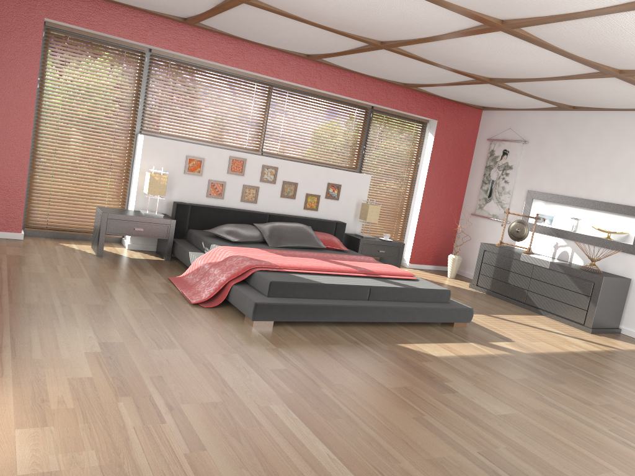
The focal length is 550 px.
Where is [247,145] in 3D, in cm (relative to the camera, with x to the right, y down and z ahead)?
(-82, -109, 649)

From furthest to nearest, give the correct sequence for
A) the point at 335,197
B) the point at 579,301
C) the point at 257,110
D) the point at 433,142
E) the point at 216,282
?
the point at 433,142 → the point at 335,197 → the point at 257,110 → the point at 579,301 → the point at 216,282

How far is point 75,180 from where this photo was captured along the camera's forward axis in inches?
222

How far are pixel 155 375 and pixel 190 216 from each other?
10.5 ft

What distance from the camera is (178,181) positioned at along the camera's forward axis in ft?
19.4

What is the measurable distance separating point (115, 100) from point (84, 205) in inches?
44.9

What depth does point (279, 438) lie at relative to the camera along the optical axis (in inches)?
95.7

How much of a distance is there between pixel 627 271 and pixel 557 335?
53.9 inches

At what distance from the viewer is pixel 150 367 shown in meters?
2.93

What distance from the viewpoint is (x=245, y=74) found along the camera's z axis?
248 inches

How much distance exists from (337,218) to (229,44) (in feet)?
8.00

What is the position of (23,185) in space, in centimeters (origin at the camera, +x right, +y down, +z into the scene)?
(-282, -51, 527)

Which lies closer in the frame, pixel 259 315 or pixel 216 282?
pixel 259 315

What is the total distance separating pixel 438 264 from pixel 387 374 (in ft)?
16.1

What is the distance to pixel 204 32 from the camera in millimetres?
5821

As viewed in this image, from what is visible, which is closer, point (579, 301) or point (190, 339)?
point (190, 339)

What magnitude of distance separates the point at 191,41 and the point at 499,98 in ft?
11.6

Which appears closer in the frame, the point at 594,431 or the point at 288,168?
the point at 594,431

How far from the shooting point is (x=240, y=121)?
6402 mm

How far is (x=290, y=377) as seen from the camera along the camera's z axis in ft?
10.3

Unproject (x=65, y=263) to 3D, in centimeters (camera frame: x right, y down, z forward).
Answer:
(-218, 22, 476)

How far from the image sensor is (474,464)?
2.51 m

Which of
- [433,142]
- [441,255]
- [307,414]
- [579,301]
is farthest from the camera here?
[441,255]
